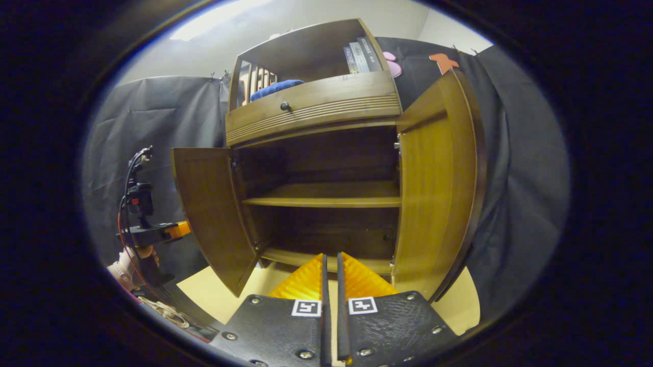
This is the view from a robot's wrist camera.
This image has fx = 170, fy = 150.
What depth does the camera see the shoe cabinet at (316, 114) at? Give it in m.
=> About 0.340m.
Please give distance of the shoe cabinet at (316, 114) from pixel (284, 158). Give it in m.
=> Around 0.419m.
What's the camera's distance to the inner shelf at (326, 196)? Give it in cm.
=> It's roughly 50.2cm from the lens.
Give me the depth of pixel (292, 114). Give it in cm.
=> Maybe 35.9cm.
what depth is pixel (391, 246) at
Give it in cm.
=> It's roughly 54.3cm from the lens.
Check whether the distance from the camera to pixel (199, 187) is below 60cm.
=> Yes
